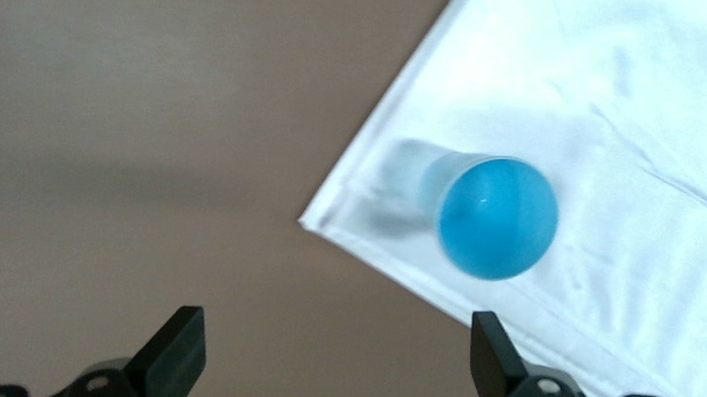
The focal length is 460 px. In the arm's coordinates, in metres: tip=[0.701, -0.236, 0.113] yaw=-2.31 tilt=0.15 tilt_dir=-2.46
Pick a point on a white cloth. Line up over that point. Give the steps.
White cloth: at (580, 57)
Where the gripper would land: (321, 232)
Offset right in the image ≈ 0.184 m
Offset up in the image ≈ 0.114 m
Image right, in the arm's axes = (cos(yaw), sin(yaw)) = (cos(-2.31), sin(-2.31)) = (-0.674, -0.739)
Image up, in the arm's axes = (-sin(yaw), cos(yaw)) = (0.739, -0.674)
Move = offset right * image right + offset up * image up = 0.184 * (-0.674, -0.739) + 0.114 * (0.739, -0.674) = (-0.040, -0.213) m
Target = tip + move = (0.701, -0.236) + (-0.040, -0.213) = (0.661, -0.449) m
Length of the move = sqrt((-0.040)^2 + (-0.213)^2) = 0.217 m
Already lined up (within 0.02 m)? 0.217 >= 0.02, so no
